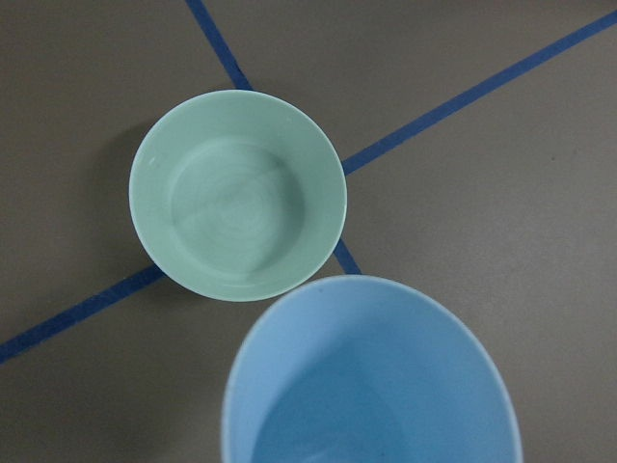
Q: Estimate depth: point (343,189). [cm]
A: Estimated at 25.4 cm.
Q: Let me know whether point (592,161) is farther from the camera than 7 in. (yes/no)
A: yes
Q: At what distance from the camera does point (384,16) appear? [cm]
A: 31.7 cm or so.
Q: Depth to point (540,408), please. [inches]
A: Roughly 11.9 in from the viewpoint.
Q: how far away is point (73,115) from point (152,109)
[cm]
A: It's about 4.6 cm.
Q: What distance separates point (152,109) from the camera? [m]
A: Roughly 0.277 m from the viewpoint.
